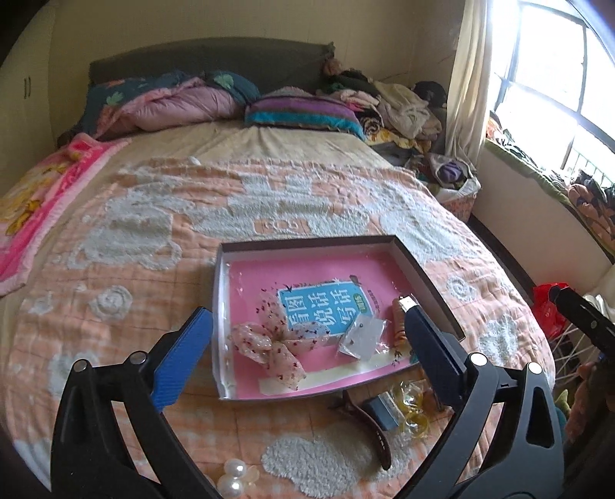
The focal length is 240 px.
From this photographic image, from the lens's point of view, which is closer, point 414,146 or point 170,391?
point 170,391

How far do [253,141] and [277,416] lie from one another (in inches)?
35.00

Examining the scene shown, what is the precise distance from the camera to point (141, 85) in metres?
0.77

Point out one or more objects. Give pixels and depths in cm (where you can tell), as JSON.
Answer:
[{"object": "clear plastic bag", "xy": [361, 338]}, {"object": "shallow dark box", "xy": [308, 241], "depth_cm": 37.3}, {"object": "sheer spotted bow", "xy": [269, 346], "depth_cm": 23.2}, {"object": "orange hair clip", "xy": [398, 326]}]

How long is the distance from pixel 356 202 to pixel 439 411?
1.551 ft

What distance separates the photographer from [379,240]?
0.41 m

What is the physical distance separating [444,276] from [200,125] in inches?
47.18

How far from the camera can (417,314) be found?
96mm

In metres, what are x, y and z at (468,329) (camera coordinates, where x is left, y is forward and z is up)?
(-0.265, 0.303, -0.138)

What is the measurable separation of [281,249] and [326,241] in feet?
0.24

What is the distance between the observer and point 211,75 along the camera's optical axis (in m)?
0.95

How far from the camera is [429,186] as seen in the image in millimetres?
1357

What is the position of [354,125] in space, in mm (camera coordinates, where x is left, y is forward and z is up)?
(-258, 1139, 638)

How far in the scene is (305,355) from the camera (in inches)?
9.99

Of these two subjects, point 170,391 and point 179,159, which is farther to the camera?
point 179,159

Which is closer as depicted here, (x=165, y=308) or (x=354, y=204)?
(x=165, y=308)

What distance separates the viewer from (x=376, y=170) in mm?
718

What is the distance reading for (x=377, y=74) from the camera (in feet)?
5.75
